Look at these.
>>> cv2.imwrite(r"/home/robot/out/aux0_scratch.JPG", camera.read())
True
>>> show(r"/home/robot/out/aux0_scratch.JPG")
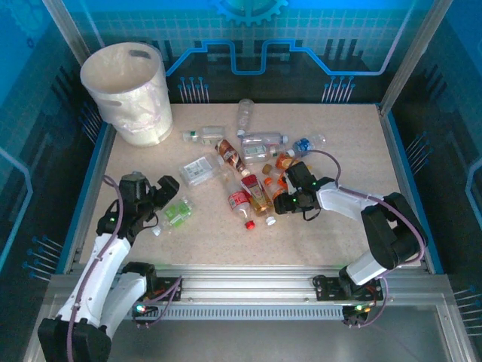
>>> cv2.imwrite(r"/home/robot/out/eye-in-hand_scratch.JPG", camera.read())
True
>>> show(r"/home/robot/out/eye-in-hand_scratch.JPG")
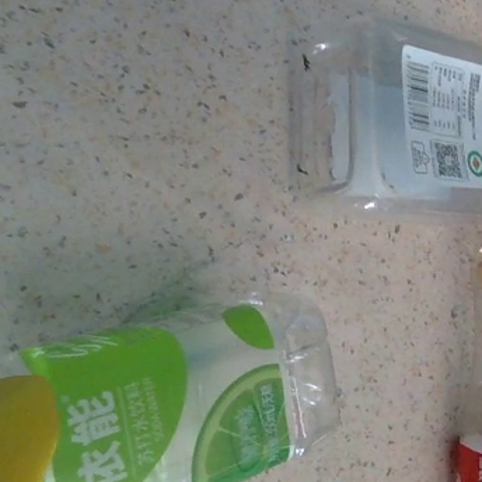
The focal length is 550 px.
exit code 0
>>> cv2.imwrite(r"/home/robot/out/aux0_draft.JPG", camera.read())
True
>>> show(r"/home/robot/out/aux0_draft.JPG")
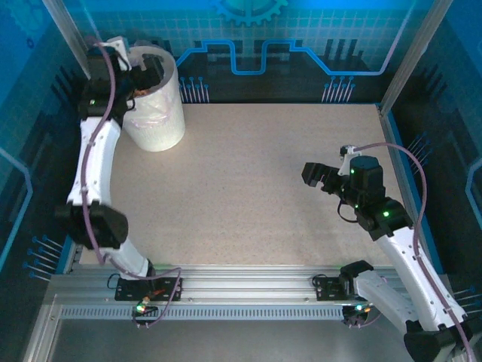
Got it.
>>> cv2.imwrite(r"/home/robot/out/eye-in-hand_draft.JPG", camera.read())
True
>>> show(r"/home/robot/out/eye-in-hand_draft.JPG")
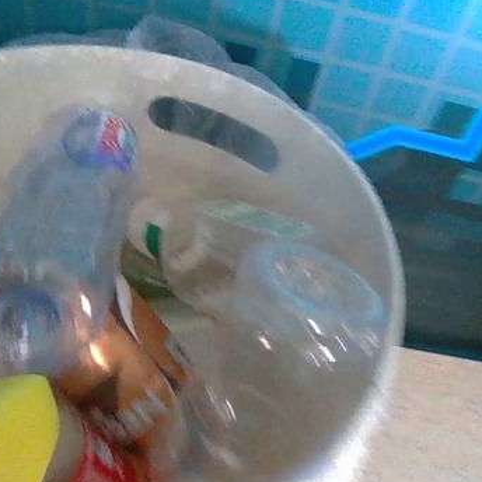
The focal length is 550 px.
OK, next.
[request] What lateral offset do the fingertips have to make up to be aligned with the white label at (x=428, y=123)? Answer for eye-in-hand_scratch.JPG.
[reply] Close to 45 mm right.
